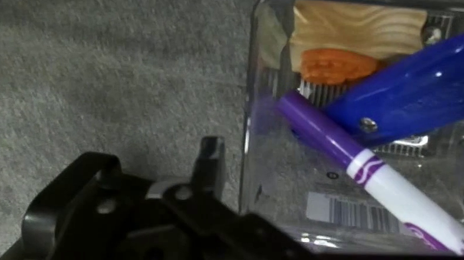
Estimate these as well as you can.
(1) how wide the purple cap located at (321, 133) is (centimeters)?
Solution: 1.5 centimetres.
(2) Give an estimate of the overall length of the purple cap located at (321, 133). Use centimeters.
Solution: 4.2 centimetres.
